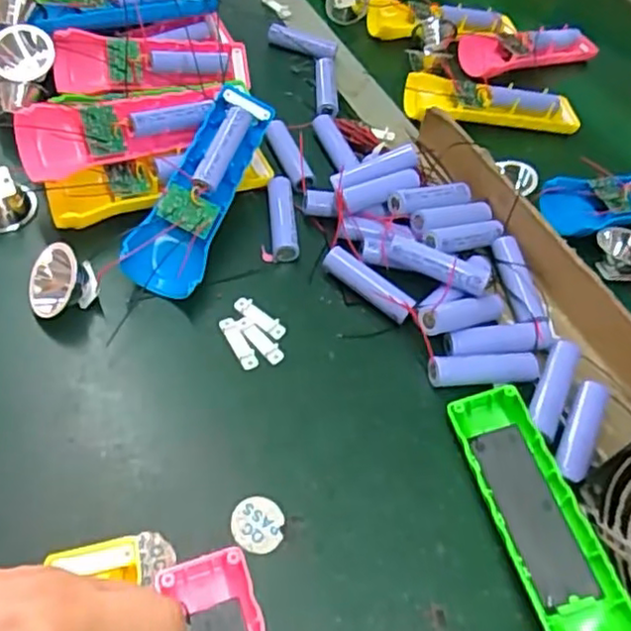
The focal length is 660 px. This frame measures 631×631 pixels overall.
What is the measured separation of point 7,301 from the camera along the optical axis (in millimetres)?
409

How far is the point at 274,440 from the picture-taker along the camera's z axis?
38.6 centimetres

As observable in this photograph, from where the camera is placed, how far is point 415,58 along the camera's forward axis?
1.972 ft

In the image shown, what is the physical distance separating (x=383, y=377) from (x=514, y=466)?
0.09m

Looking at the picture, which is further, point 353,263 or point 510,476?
point 353,263

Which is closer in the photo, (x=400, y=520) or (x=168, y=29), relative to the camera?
(x=400, y=520)

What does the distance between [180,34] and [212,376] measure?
316 mm

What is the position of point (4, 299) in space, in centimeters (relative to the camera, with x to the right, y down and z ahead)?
(-19.6, -1.1, 40.9)

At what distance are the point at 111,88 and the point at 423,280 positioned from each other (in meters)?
0.28

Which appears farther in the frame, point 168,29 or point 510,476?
point 168,29

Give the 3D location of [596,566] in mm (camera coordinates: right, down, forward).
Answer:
(137, 121, 354)

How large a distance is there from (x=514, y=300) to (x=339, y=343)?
120 millimetres

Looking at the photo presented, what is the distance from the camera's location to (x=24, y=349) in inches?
15.49

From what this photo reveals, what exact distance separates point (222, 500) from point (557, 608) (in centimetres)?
17.3

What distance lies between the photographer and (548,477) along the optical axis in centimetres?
37.9

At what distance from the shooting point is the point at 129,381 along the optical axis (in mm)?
391

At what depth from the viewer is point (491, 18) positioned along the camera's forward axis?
0.64m

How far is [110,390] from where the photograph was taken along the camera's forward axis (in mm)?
386

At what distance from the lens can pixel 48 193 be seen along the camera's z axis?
42.8cm

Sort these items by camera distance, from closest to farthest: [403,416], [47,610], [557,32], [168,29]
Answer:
[47,610]
[403,416]
[168,29]
[557,32]

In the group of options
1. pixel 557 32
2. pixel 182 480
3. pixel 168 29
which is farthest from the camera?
pixel 557 32

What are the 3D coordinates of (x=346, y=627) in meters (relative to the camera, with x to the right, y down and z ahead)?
(0.014, 0.146, 0.342)

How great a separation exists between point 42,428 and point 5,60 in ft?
0.89
